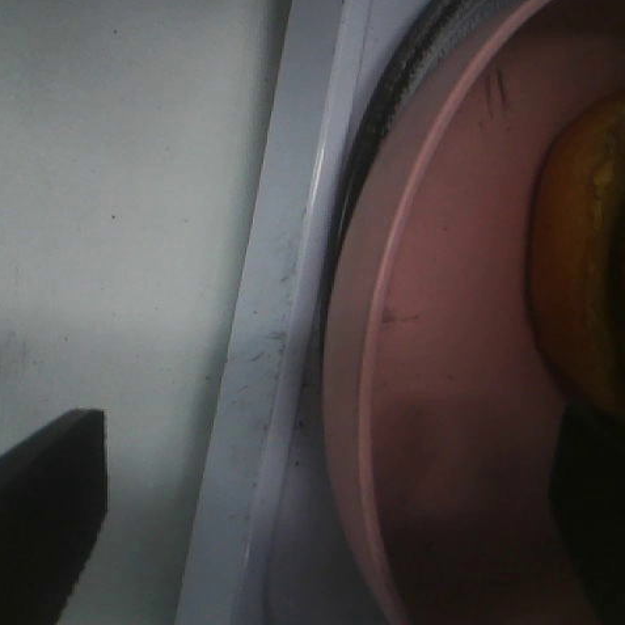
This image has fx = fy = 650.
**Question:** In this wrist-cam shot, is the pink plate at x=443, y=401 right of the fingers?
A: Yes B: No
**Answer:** A

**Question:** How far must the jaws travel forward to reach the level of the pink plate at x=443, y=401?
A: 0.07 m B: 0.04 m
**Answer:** A

